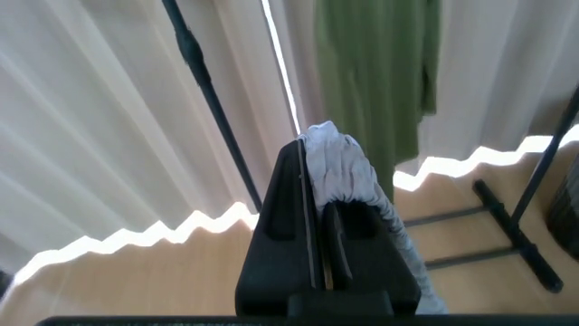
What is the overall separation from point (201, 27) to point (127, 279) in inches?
37.41

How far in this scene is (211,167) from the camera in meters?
0.94

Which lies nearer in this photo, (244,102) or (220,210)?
(244,102)

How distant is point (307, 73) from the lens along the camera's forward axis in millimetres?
726

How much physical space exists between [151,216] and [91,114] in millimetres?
447

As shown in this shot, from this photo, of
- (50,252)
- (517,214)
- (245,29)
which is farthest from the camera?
(50,252)

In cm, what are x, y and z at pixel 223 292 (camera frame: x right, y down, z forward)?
(-21.2, 43.4, 97.4)

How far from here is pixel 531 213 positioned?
0.93 metres

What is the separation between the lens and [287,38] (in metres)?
0.66

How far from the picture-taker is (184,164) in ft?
2.91

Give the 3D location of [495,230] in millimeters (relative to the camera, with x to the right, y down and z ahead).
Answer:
(657, 219, 924)

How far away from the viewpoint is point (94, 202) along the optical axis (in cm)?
97.7

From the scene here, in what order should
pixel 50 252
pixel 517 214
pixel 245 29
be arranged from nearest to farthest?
pixel 245 29 < pixel 517 214 < pixel 50 252

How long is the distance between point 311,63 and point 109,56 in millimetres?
455

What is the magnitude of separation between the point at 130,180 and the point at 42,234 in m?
0.47

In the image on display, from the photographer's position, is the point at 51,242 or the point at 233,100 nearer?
the point at 233,100

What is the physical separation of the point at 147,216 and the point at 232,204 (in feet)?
0.99

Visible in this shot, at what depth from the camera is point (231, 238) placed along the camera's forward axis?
3.639 feet

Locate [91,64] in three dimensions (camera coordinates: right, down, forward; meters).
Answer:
(-0.438, -0.216, 0.654)

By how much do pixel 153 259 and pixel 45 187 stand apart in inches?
17.04

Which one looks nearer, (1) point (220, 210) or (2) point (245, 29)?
(2) point (245, 29)

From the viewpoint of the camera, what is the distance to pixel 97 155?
838mm

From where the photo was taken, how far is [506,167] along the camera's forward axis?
1.06 meters
